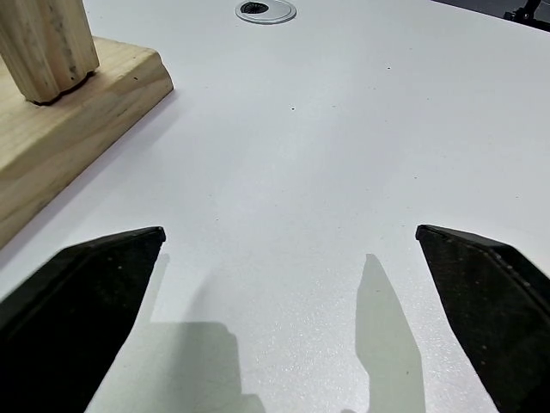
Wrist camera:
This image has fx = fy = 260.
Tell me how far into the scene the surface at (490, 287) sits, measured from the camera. Looking through the camera, the surface at (490, 287) is about 6.6 cm away.
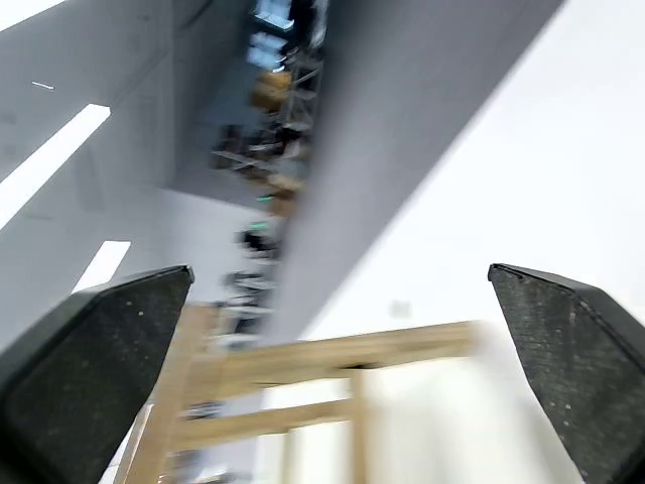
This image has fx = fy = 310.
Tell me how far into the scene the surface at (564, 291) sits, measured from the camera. Looking through the camera, the surface at (564, 291) is about 6.7 cm away.
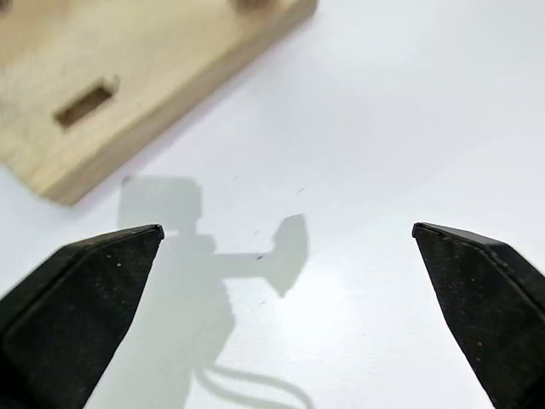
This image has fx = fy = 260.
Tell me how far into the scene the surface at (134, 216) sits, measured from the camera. Looking through the camera, the surface at (134, 216) is about 16.4 cm away.
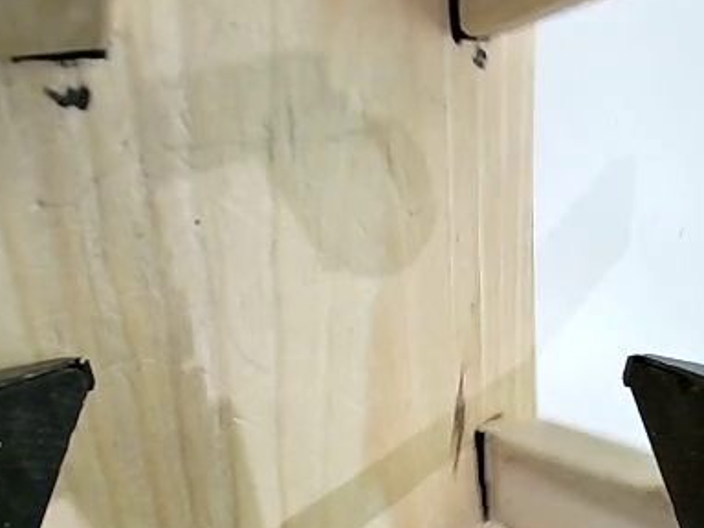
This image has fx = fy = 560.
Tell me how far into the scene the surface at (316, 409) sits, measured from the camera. Looking through the camera, the surface at (316, 409) is about 12.6 cm away.
